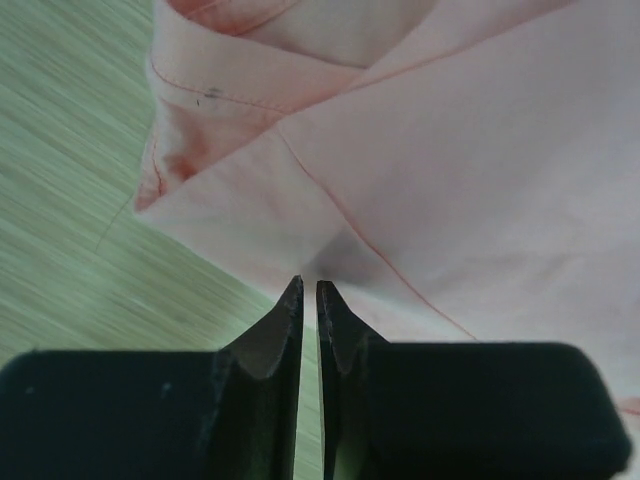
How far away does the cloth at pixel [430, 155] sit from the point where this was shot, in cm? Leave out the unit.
12.9
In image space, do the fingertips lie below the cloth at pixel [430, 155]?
yes
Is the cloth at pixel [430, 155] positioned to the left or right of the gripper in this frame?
right
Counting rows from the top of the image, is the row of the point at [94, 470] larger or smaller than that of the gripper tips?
larger
